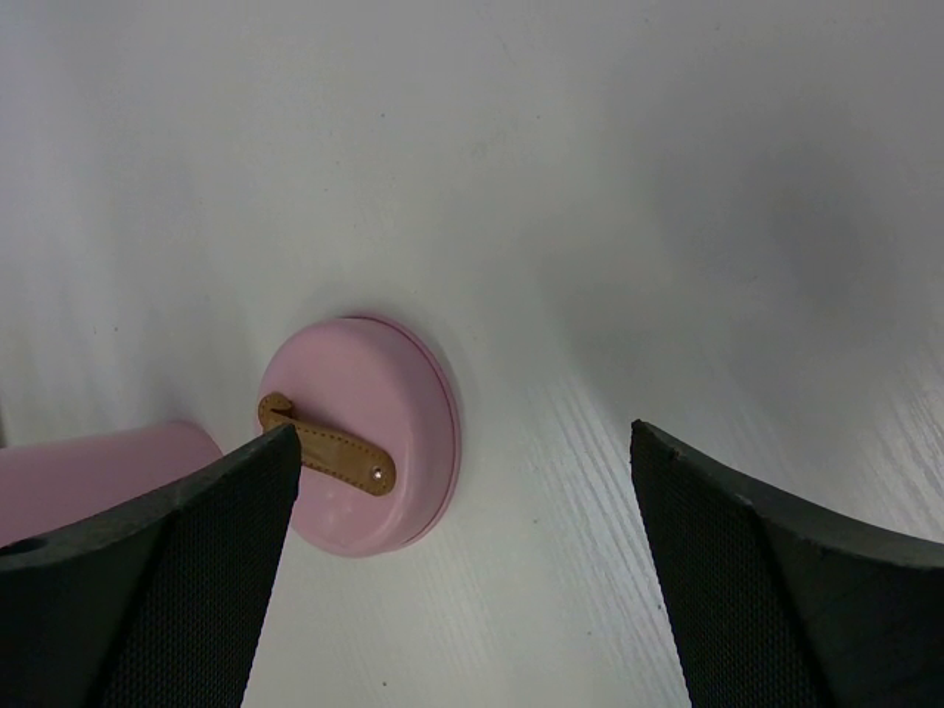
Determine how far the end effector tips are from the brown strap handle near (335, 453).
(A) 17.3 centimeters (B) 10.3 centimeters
B

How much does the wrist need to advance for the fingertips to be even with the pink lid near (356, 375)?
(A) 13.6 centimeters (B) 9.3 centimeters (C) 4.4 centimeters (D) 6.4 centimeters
D

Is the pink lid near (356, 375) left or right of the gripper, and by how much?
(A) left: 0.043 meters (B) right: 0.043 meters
A

